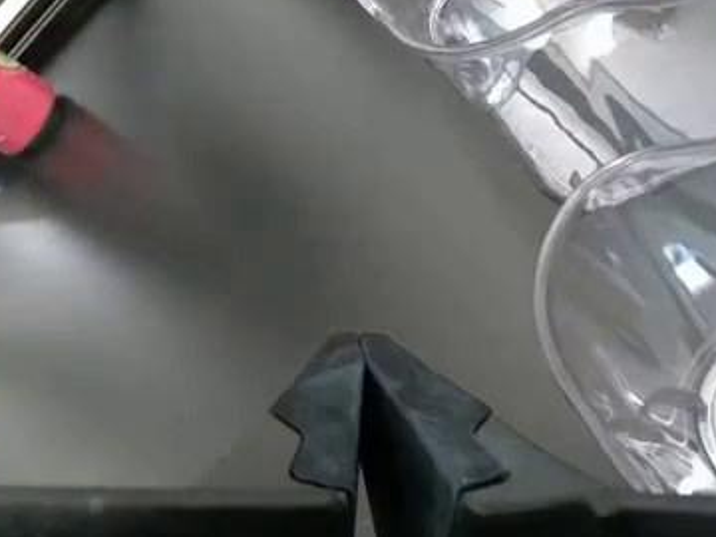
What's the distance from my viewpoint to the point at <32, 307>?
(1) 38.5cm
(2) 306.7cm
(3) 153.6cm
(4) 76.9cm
(1) 38.5cm
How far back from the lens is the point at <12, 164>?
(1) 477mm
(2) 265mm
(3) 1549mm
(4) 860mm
(1) 477mm
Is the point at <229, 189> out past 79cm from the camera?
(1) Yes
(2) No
(2) No
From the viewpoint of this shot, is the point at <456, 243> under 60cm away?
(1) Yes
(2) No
(1) Yes
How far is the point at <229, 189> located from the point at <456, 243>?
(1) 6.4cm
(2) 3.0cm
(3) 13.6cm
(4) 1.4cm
(3) 13.6cm
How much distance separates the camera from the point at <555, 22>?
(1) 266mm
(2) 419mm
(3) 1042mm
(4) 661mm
(1) 266mm
